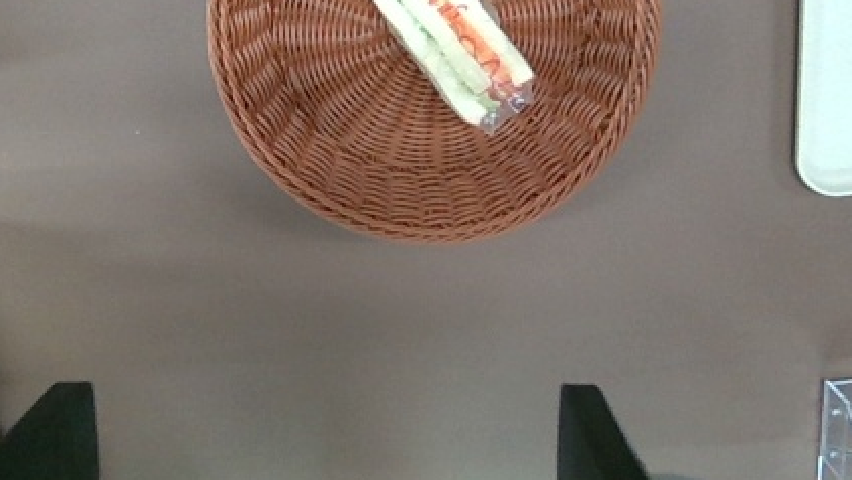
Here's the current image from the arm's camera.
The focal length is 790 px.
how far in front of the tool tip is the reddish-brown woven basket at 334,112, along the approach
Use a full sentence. Projected onto the approach axis, the distance from the fingertips to the reddish-brown woven basket at 334,112 comes to 411 millimeters.
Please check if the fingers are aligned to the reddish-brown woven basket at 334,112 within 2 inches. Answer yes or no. yes
